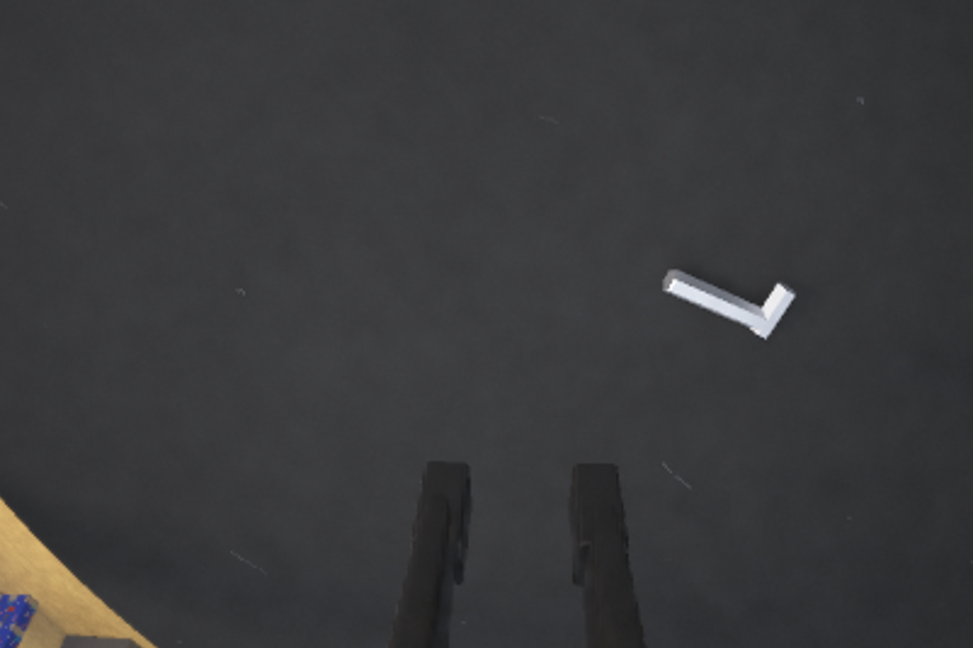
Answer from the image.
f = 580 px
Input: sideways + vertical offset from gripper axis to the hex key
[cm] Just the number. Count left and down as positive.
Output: -6.7, -0.9
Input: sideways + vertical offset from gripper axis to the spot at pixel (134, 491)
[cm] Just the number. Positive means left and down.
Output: 18.2, 9.4
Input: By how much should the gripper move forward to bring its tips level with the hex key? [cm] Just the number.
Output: 6.9
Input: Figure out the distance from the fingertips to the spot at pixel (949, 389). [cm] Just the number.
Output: 21.6
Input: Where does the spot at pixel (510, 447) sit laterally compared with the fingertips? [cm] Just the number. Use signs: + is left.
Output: 0.4
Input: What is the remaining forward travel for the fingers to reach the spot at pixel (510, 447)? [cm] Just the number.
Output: 7.3
